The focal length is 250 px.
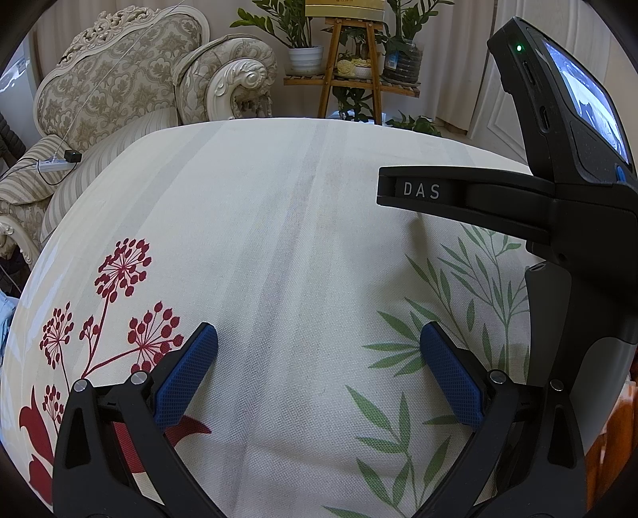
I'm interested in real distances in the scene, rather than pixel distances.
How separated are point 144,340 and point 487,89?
217.6 cm

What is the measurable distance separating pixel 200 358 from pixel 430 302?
11.5cm

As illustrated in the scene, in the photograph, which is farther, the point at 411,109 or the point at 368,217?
the point at 411,109

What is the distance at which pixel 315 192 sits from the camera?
170 mm

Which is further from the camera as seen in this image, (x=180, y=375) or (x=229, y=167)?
(x=229, y=167)

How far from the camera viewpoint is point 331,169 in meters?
0.19

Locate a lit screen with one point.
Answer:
(586, 96)

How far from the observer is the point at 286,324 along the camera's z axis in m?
0.11

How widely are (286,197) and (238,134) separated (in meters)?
0.13

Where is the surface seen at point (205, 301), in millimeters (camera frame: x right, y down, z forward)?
(-61, 23, 120)

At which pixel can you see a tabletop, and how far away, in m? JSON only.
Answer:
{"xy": [279, 223], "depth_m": 0.152}

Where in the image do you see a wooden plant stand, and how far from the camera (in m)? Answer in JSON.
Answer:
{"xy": [351, 76], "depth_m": 0.803}

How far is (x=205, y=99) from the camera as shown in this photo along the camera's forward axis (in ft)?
1.87

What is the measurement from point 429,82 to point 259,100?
4.375 feet

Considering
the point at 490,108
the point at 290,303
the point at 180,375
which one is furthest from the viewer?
the point at 490,108

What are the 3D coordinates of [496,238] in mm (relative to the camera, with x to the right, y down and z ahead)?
(131, -14, 149)

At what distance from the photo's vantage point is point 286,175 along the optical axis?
182 mm

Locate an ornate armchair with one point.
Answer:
(120, 80)

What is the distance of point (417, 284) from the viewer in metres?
0.13

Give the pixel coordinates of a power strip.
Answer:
(52, 163)

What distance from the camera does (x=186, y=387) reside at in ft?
0.24

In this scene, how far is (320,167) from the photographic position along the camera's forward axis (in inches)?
7.42
